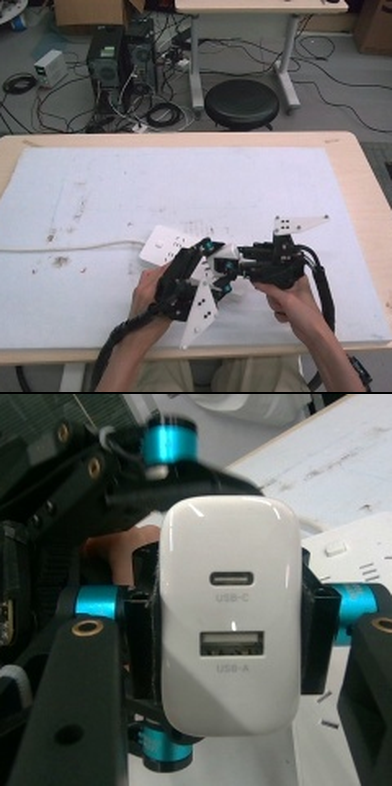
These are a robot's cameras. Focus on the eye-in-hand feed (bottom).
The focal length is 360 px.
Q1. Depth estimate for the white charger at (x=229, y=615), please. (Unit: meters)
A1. 0.089 meters

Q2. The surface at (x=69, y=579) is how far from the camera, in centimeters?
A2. 14.9 centimeters

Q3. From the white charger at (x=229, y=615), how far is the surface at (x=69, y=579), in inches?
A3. 3.4 inches

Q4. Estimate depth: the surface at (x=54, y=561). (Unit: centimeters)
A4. 14.0 centimeters

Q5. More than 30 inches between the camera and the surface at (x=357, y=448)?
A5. nope

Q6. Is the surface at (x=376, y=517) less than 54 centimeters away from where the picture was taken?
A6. yep

